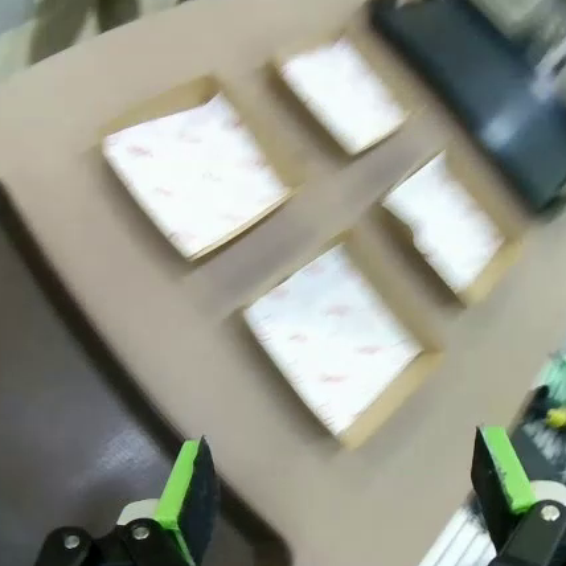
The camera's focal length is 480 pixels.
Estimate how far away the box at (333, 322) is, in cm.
42.0
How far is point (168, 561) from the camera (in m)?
0.08
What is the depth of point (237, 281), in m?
0.39
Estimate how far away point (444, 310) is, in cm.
48.3
